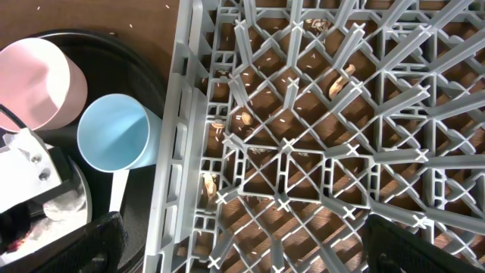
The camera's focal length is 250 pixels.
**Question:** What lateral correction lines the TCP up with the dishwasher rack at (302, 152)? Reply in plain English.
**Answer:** The lateral offset of the dishwasher rack at (302, 152) from the gripper fingertips is 71 mm right.

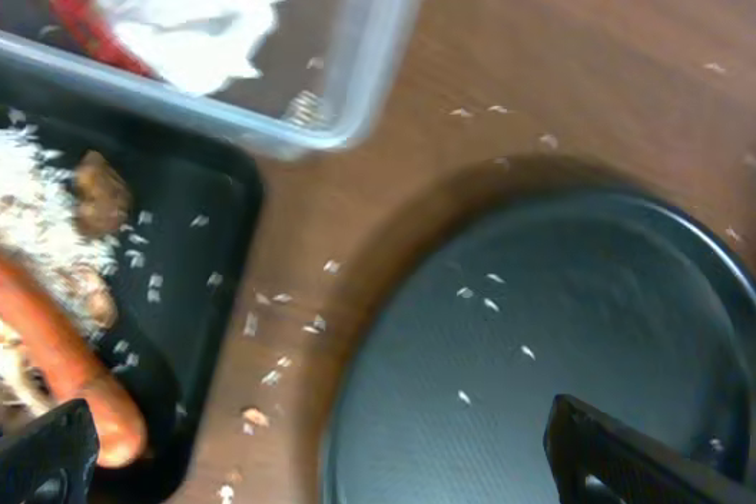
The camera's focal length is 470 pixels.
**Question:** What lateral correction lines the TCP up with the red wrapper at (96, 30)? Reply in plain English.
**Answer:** The lateral offset of the red wrapper at (96, 30) from the gripper fingertips is 121 mm left.

